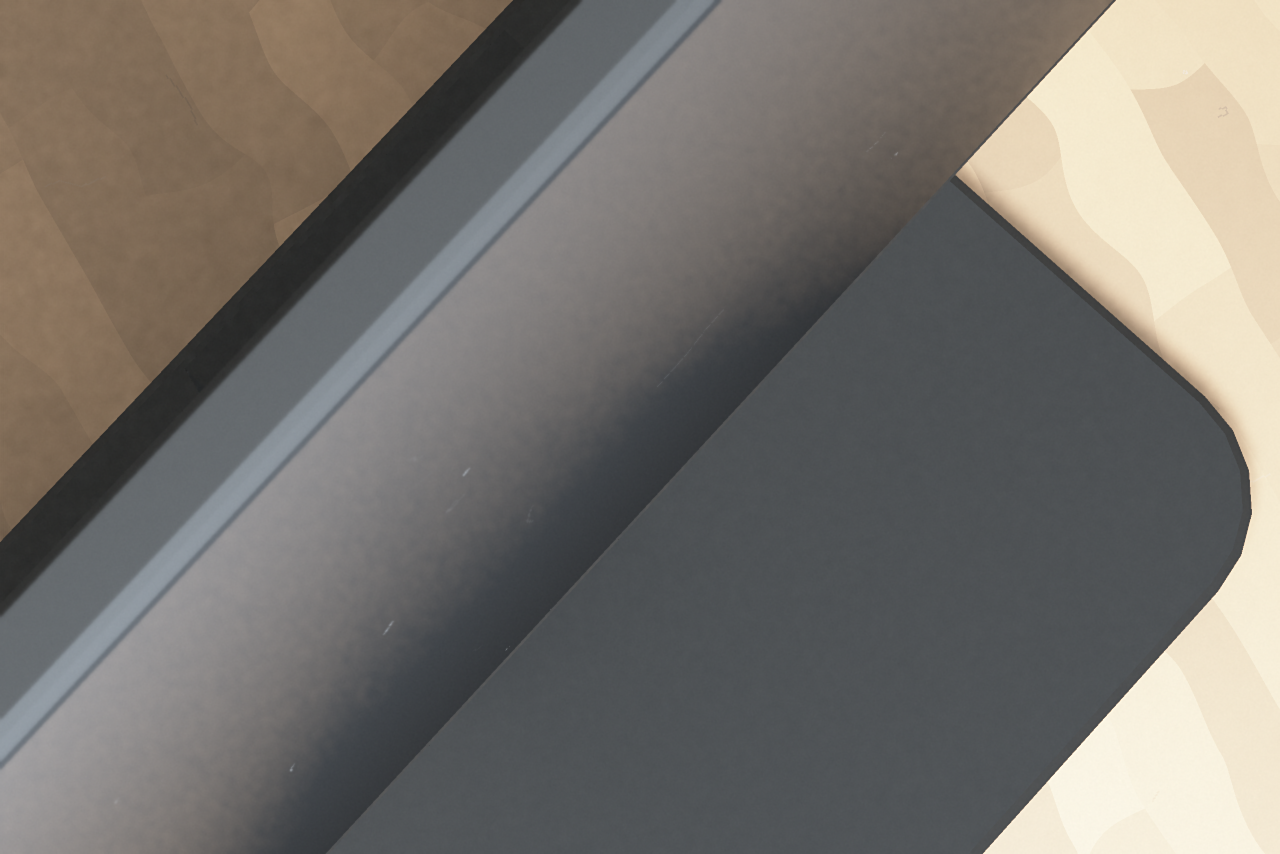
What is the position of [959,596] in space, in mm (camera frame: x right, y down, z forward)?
(58, 31, 748)

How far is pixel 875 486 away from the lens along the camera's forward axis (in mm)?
751

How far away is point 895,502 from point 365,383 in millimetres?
397

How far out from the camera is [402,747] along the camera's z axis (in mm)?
632

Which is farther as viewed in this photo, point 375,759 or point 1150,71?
point 1150,71

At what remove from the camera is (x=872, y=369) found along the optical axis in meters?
0.755

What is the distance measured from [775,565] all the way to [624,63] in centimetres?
39.8

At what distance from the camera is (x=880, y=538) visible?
0.750 m

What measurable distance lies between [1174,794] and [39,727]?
42.7 centimetres

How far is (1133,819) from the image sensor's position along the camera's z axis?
75.3cm

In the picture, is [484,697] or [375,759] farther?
[484,697]

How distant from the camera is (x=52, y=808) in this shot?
15.50 inches

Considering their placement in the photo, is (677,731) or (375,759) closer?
(375,759)

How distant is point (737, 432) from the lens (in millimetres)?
753

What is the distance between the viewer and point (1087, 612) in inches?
29.46

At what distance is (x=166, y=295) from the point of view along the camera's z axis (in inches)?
30.15

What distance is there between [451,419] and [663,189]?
32 mm

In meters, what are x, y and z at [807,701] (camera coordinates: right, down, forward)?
(0.030, 0.050, 0.745)

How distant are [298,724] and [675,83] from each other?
149 millimetres

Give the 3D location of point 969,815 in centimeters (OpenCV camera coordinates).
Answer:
(5.9, 7.0, 74.2)

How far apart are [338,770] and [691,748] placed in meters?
0.172
